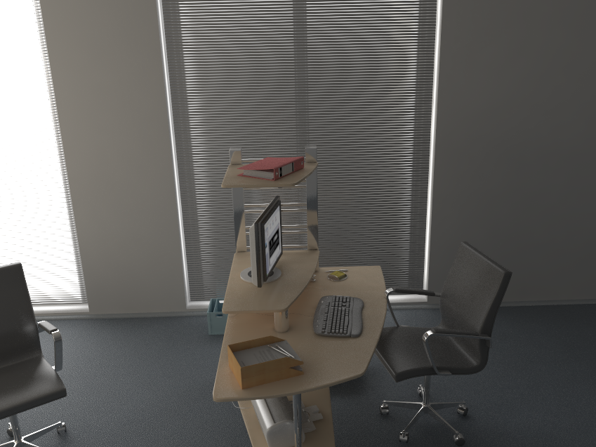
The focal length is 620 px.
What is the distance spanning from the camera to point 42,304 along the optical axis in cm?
519

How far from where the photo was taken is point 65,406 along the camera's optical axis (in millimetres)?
4008

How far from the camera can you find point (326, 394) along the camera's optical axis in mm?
3573

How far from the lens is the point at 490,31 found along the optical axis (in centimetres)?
446

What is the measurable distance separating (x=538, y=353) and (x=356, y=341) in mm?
1892

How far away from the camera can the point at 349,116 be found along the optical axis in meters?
4.71

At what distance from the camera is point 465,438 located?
11.8ft

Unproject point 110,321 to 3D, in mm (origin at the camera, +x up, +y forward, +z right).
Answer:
(-803, 5090, -1530)

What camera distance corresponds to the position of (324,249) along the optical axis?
16.6 feet

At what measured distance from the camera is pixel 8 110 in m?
4.66

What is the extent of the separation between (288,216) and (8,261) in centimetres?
231

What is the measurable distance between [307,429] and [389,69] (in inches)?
105

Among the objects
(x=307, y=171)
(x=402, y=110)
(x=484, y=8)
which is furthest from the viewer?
(x=402, y=110)

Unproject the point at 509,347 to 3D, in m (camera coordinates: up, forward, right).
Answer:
(-0.91, 4.53, 1.55)

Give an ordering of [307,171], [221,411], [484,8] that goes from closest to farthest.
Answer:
[307,171] < [221,411] < [484,8]

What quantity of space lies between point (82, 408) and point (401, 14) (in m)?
3.45

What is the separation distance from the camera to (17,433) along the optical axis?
11.4ft

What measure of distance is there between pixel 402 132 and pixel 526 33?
3.66 ft

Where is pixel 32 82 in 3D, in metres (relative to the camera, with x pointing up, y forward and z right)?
(1.03, 4.60, -1.94)

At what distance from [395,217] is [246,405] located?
2.12m

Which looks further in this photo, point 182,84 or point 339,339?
point 182,84

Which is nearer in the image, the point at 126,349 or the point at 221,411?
the point at 221,411

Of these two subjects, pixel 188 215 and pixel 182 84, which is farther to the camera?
pixel 188 215
